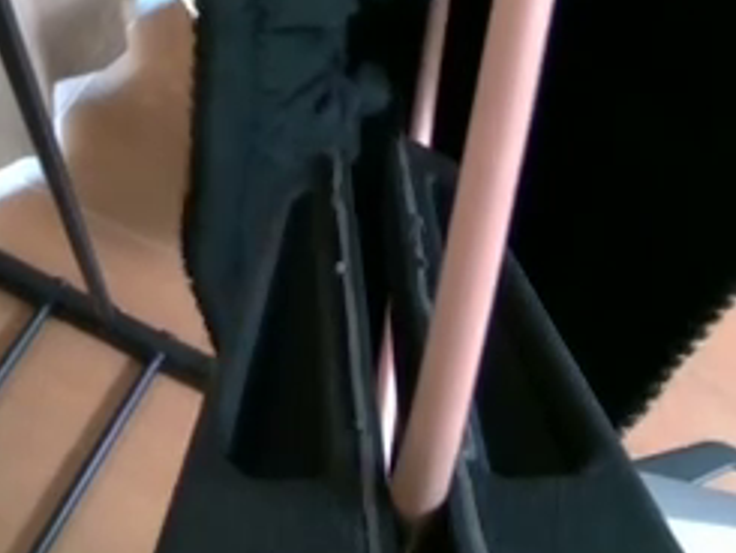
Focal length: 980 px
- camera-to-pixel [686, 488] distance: 0.916 meters
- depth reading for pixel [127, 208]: 1.300 meters
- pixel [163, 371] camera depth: 1.192 meters
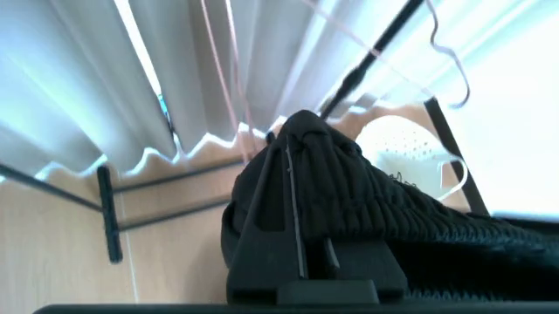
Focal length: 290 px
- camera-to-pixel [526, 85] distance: 1.154 meters
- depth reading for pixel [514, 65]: 1.176 meters
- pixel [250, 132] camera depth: 1.372 meters
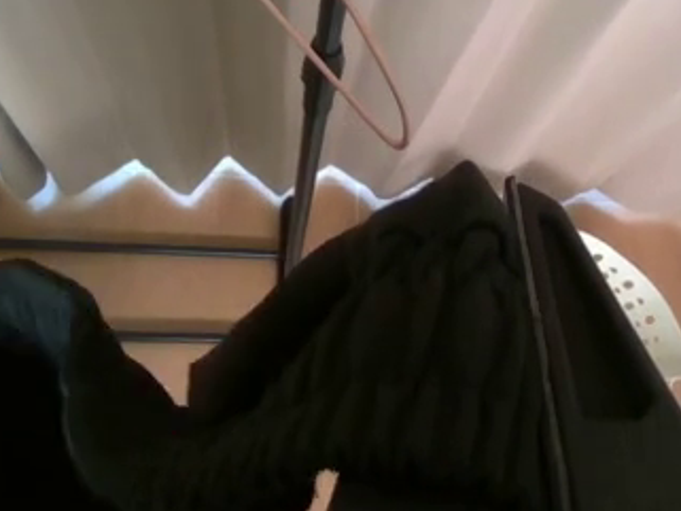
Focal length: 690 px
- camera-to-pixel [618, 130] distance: 1.065 meters
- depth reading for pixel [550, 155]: 1.180 meters
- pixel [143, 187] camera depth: 1.337 meters
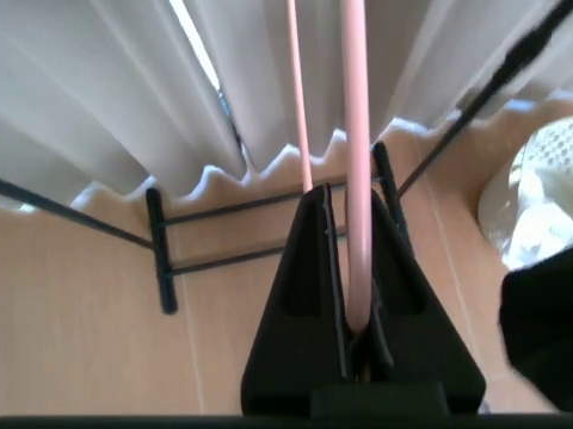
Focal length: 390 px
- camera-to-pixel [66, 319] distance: 1.183 meters
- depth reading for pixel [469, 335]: 1.112 meters
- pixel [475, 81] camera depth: 0.990 meters
